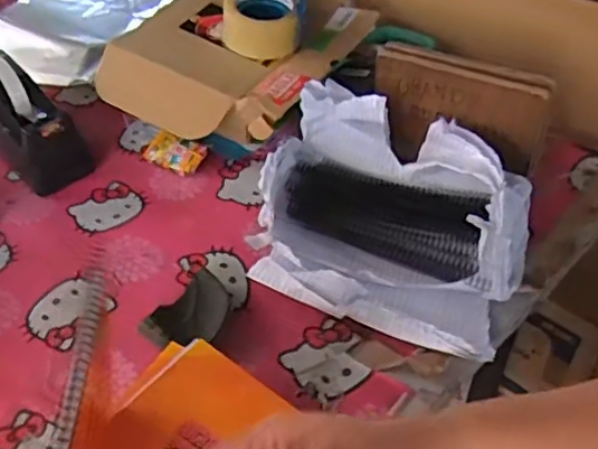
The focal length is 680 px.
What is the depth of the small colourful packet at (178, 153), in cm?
83.6
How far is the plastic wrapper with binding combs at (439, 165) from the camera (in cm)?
68.6
